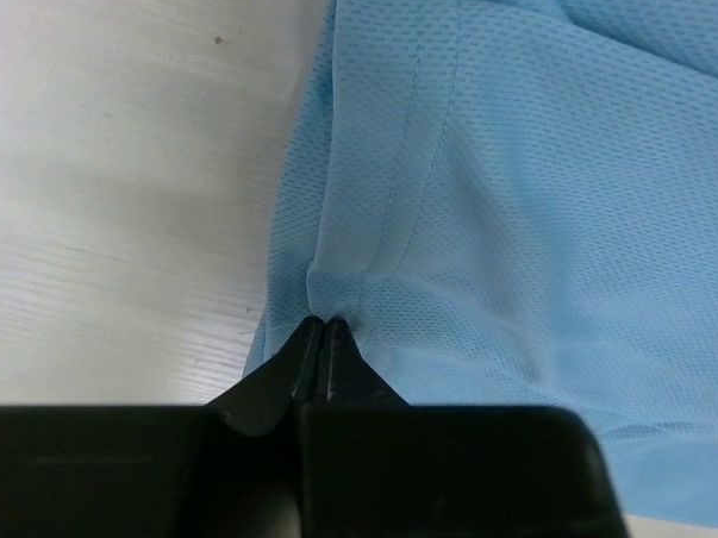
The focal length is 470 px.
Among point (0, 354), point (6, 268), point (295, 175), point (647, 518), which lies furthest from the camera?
point (647, 518)

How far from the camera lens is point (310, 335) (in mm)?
124

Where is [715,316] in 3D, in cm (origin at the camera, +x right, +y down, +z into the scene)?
(10.9, 1.4, 14.6)

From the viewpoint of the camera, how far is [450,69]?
0.336 ft

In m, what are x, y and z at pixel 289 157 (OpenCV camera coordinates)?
(-0.017, -0.027, 0.115)

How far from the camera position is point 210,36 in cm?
9.9

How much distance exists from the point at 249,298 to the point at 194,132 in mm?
59

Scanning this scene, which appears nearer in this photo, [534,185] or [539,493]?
[539,493]

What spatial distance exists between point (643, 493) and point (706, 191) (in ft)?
0.601

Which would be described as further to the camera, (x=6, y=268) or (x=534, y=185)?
(x=6, y=268)

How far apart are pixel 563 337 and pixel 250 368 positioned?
11.0cm

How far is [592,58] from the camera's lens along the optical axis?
0.102 m

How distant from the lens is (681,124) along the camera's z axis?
11.2 cm

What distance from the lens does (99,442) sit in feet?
0.104

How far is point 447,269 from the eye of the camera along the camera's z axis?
13.8 centimetres

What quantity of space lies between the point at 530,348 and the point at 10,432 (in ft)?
0.488

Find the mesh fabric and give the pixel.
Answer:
[472,201]

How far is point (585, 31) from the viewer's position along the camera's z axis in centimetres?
9.9
